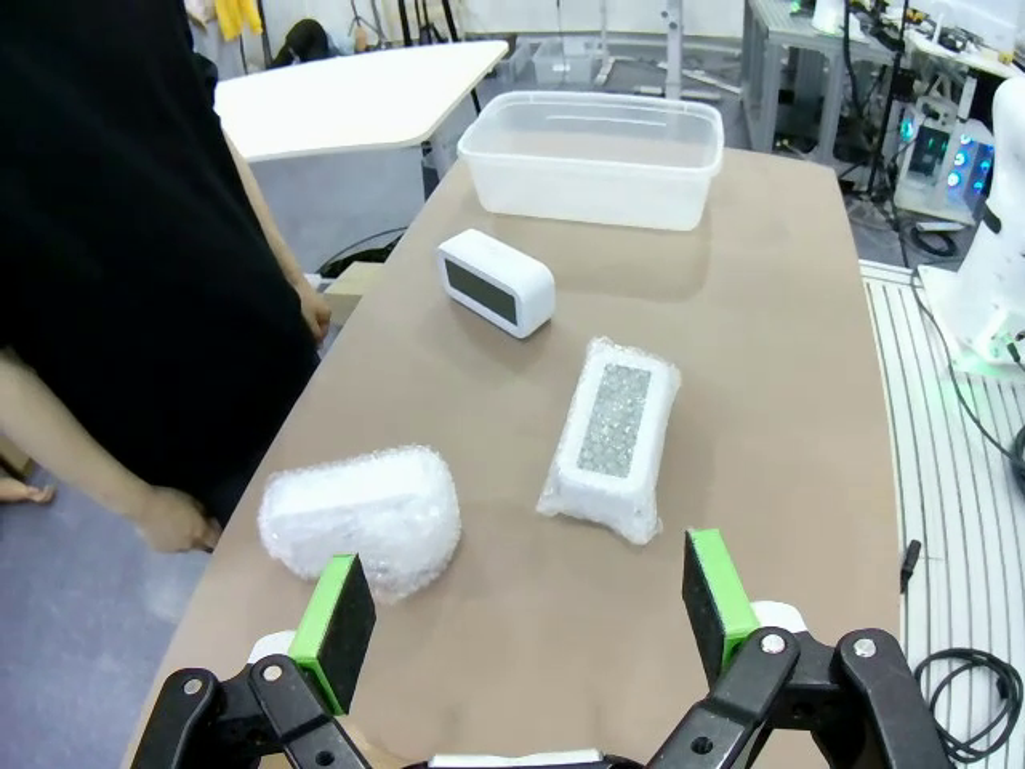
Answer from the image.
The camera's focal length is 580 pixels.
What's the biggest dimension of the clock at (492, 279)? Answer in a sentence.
My estimate is 5.5 inches.
